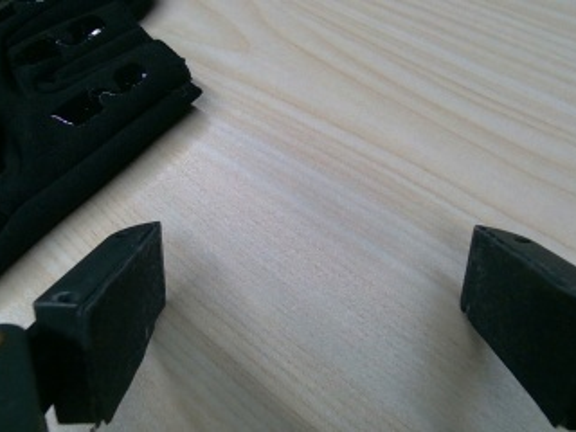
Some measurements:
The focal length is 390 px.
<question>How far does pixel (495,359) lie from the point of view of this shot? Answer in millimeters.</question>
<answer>97 mm</answer>
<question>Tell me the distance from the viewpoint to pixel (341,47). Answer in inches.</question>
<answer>5.9 in</answer>
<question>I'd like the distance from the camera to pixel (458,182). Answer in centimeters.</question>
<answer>12.2 cm</answer>
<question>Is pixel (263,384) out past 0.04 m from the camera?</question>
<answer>yes</answer>
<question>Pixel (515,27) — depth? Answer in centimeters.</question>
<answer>15.9 cm</answer>
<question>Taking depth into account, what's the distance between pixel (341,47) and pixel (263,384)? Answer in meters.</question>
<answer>0.123 m</answer>
